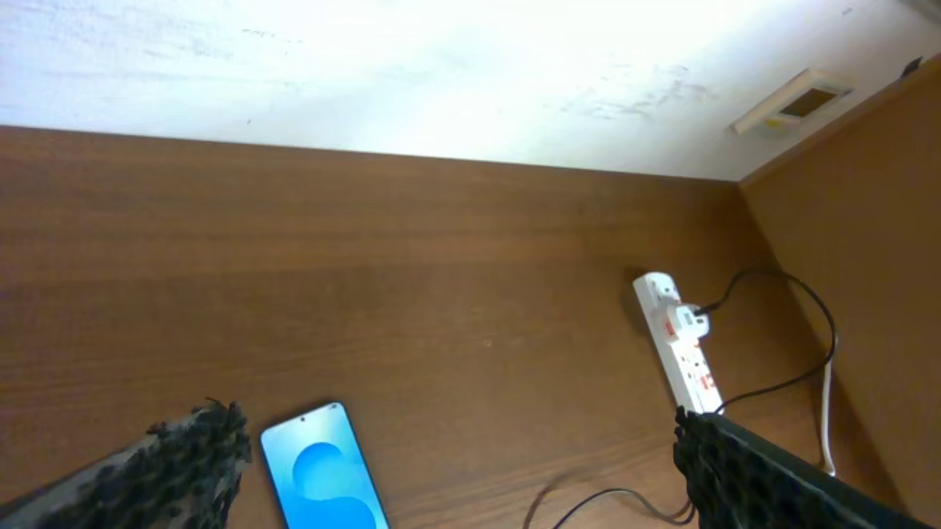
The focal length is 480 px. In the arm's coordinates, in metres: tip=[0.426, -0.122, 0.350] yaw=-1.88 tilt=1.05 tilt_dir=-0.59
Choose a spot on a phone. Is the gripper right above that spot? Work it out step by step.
Phone: at (325, 490)
Where the gripper would land: (274, 512)
Gap right in the picture ≈ 0.035 m
Gap up in the picture ≈ 0.019 m
Picture right, in the arm's axes = (cos(yaw), sin(yaw)) = (cos(-1.88), sin(-1.88)) = (-0.304, -0.953)
Picture up, in the arm's axes = (-sin(yaw), cos(yaw)) = (0.953, -0.304)
Move = gap right * picture right + gap up * picture up = 0.035 * (-0.304, -0.953) + 0.019 * (0.953, -0.304) = (0.007, -0.039) m
New position = tip + move = (0.426, -0.122) + (0.007, -0.039) = (0.433, -0.161) m
Length of the move = sqrt(0.007^2 + (-0.039)^2) = 0.040 m
Lined up (within 0.02 m)? 0.040 >= 0.02, so no
